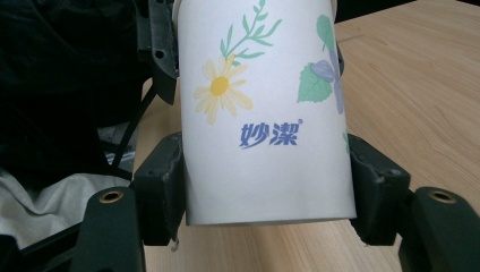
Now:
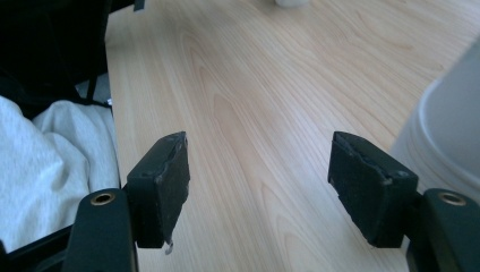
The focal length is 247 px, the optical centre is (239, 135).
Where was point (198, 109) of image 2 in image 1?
hidden
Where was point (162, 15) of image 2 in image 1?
hidden
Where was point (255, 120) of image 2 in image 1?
[307, 252]
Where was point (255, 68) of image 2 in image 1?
hidden
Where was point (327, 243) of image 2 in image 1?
out of view
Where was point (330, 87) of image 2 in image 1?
hidden
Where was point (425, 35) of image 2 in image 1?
out of view
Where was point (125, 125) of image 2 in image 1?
hidden
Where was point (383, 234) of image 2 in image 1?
on the gripper
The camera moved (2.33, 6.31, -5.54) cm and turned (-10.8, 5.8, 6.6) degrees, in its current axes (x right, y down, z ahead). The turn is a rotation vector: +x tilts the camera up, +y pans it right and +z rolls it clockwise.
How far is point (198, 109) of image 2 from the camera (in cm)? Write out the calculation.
Same point in image 1: hidden, so can't triangulate
Depth by eye ≈ 28.5 cm
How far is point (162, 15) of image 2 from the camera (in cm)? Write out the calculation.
Same point in image 1: hidden, so can't triangulate
Depth by eye ≈ 42.5 cm
